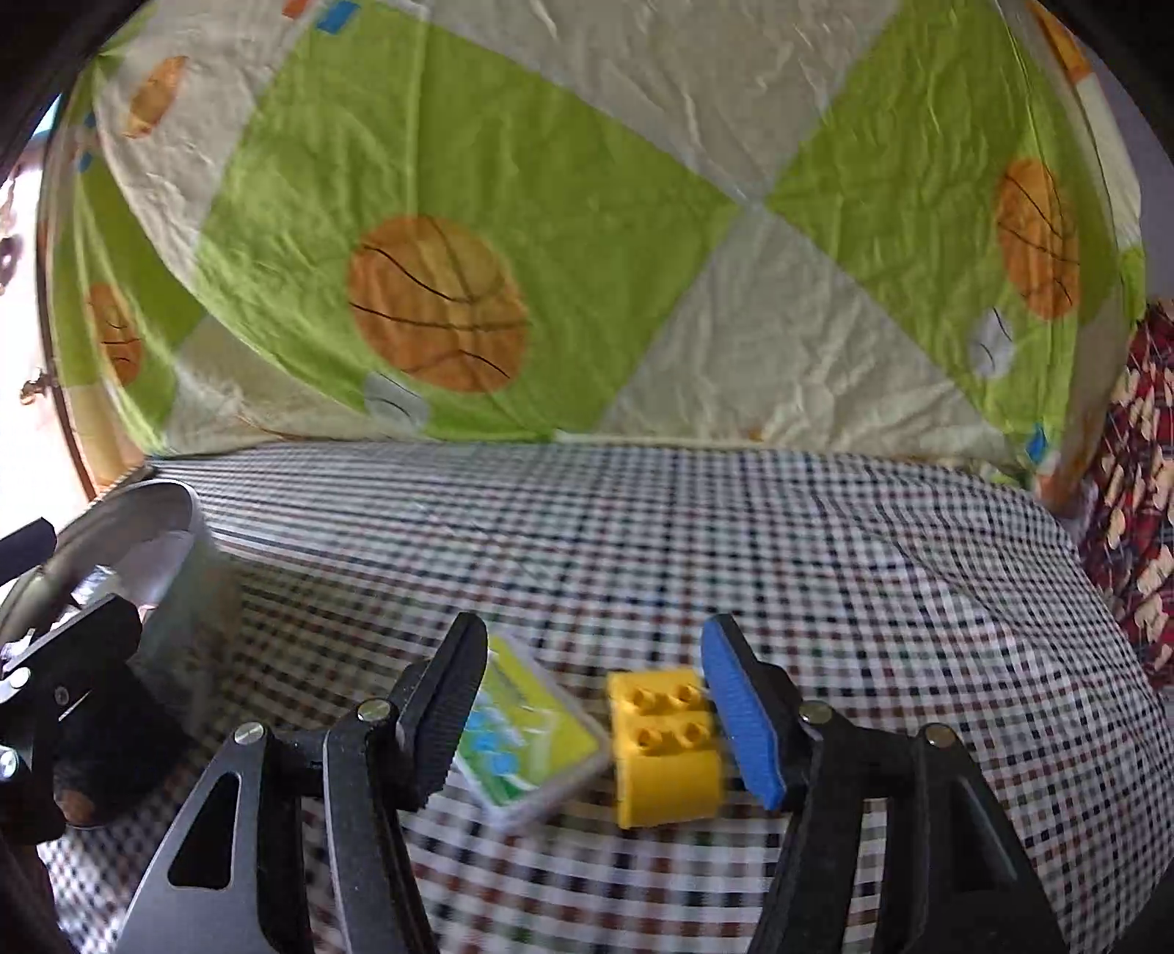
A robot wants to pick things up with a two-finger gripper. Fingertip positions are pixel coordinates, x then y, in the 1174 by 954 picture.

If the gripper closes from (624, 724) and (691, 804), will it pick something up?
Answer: No

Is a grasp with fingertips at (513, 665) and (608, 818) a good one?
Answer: No

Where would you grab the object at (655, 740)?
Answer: [[585, 769], [724, 753]]

